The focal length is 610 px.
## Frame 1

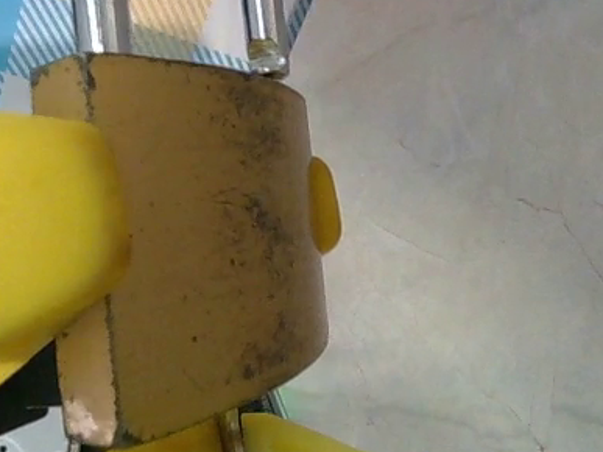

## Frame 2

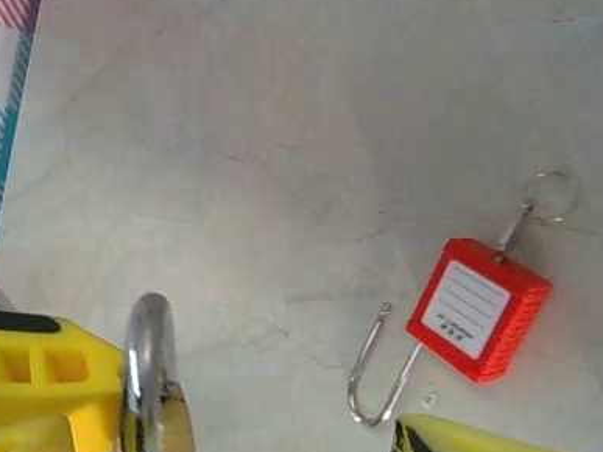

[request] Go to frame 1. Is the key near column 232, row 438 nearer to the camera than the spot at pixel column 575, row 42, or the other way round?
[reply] The key near column 232, row 438
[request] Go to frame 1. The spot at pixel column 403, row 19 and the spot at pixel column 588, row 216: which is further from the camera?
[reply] The spot at pixel column 403, row 19
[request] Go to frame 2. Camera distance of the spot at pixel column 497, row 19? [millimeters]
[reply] 269 mm
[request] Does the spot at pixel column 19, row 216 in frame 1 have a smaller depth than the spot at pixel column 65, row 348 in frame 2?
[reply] Yes
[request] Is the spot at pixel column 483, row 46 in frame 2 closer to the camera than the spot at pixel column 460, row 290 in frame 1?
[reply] Yes
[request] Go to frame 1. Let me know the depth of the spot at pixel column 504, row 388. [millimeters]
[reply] 299 mm
